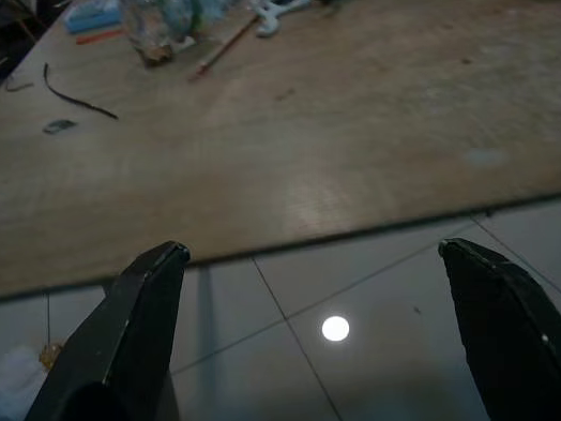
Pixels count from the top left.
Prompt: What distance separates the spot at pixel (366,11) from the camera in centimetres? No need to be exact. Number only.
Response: 53

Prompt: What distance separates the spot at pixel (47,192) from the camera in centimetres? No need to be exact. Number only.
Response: 36

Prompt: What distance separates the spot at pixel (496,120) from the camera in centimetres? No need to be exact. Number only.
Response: 32

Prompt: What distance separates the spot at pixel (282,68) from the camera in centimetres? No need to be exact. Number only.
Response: 45

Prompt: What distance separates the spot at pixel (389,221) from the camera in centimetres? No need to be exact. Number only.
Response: 26

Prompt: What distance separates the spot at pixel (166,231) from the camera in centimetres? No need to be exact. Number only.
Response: 30

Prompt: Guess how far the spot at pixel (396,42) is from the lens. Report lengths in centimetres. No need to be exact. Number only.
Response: 45

